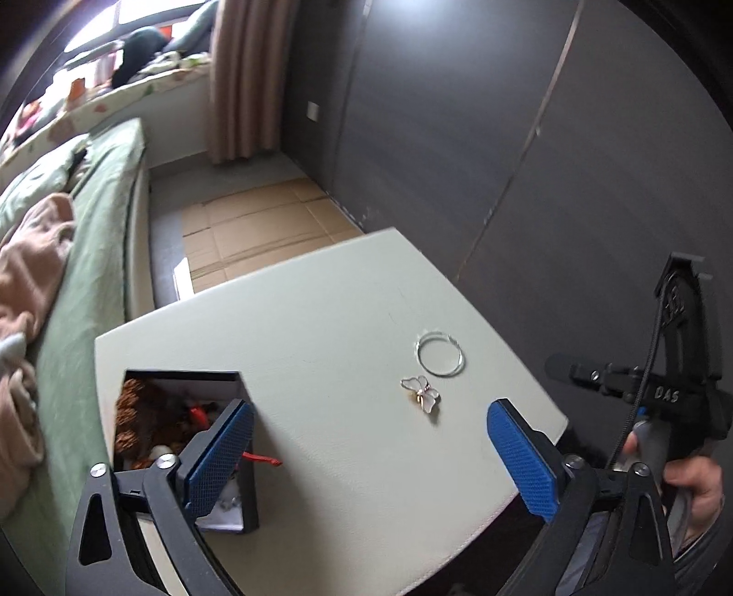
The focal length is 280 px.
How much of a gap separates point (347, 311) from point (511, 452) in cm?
24.0

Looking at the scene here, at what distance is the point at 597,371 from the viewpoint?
12.6cm

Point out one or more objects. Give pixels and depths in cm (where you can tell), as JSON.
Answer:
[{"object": "pale table", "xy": [321, 330], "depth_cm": 28.5}, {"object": "black box", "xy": [183, 440]}, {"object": "dark wall", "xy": [504, 138], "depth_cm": 48.8}, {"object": "pink blanket", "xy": [28, 266]}, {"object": "white butterfly brooch", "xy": [423, 394], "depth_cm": 26.2}, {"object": "thin silver hoop", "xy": [440, 353]}]

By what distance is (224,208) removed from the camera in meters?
1.067

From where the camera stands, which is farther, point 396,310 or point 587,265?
point 587,265

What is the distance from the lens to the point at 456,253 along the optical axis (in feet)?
2.482

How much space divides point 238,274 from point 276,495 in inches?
32.62

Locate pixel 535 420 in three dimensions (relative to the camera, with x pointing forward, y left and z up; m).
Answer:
(0.257, -0.184, -0.112)

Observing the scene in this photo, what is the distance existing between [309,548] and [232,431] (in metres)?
0.157

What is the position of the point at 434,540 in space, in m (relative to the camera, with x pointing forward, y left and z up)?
(0.178, -0.055, -0.185)

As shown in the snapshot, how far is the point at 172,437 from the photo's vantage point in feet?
0.557

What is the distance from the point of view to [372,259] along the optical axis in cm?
35.9

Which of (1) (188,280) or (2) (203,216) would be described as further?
(2) (203,216)

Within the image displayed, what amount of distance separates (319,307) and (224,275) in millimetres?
715

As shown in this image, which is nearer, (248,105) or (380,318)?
(380,318)

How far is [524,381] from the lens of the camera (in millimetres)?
286

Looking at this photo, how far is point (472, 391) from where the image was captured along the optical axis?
272 mm

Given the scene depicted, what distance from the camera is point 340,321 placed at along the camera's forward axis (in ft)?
0.975
